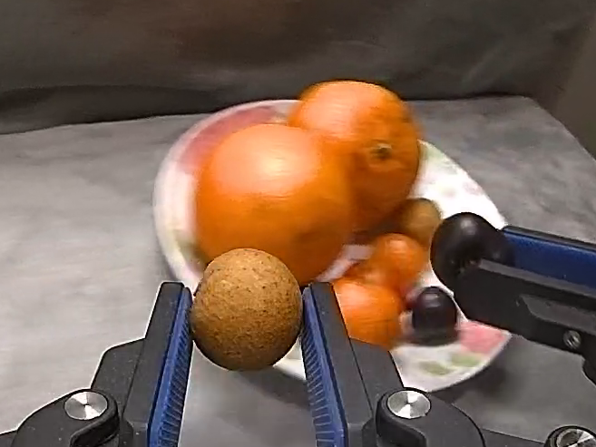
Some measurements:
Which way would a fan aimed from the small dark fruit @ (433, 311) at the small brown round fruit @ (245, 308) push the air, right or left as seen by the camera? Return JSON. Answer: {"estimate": "left"}
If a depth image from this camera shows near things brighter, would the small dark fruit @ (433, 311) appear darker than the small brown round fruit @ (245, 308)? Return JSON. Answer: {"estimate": "yes"}
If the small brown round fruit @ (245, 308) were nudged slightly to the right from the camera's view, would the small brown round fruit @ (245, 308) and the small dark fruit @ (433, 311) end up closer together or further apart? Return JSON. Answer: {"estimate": "closer together"}
